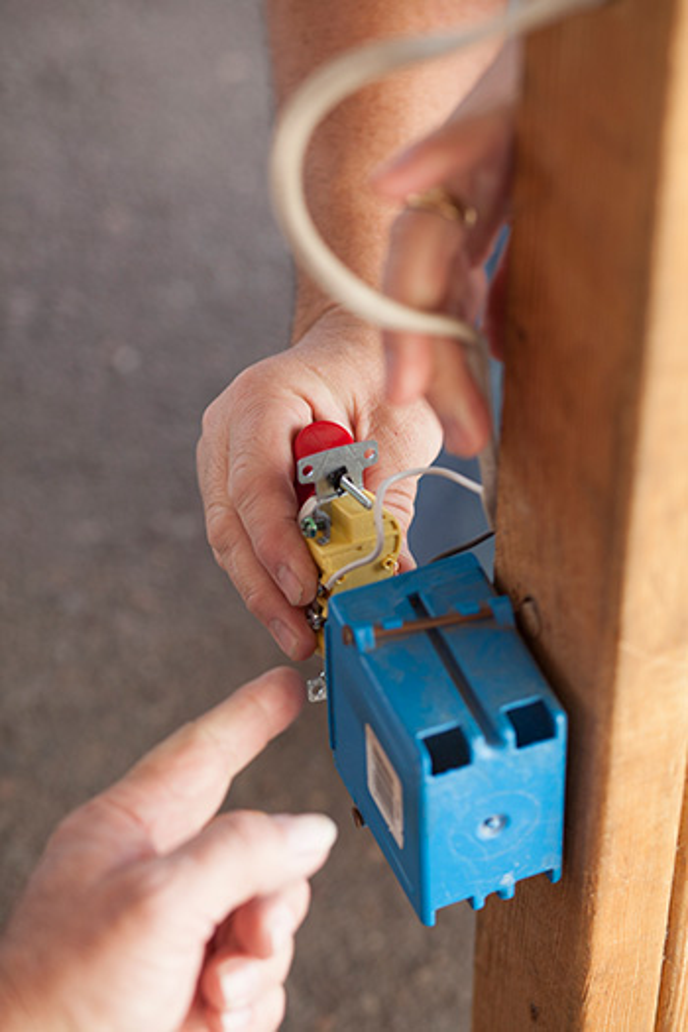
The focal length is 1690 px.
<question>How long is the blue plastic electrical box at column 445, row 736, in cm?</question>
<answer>Roughly 9.5 cm.</answer>
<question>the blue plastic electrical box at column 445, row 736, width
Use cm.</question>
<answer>Roughly 6.5 cm.</answer>
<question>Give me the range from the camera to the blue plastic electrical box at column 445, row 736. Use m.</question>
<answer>Roughly 0.476 m.</answer>
